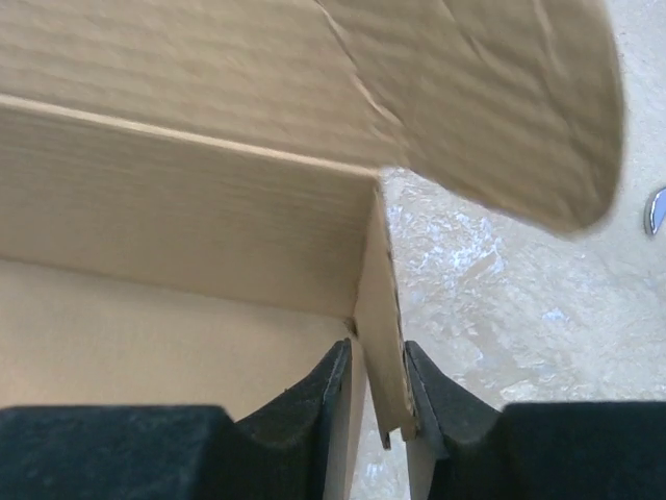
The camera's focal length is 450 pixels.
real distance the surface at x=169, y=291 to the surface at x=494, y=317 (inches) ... 6.3
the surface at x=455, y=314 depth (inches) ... 8.5
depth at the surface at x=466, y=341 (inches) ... 8.5
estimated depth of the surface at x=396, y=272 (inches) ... 8.7
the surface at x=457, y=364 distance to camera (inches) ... 8.5
